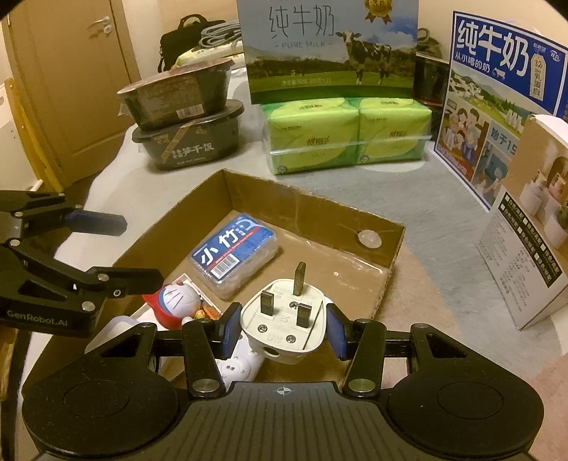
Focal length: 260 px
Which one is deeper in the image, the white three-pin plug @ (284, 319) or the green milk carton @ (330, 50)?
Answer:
The green milk carton
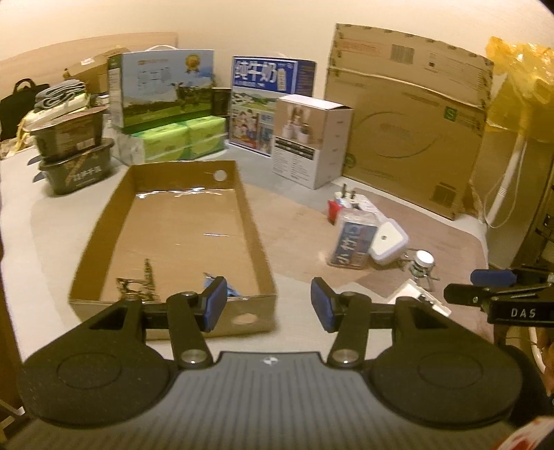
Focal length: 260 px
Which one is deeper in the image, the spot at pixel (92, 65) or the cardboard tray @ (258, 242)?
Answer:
The spot at pixel (92, 65)
